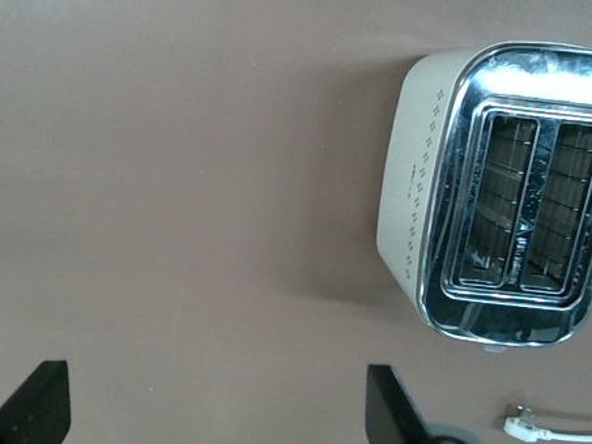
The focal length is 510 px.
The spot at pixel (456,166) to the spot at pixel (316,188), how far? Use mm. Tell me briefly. ~207 millimetres
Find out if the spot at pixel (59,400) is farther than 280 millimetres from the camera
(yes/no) No.
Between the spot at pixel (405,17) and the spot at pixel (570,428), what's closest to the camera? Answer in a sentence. The spot at pixel (405,17) is closer to the camera.
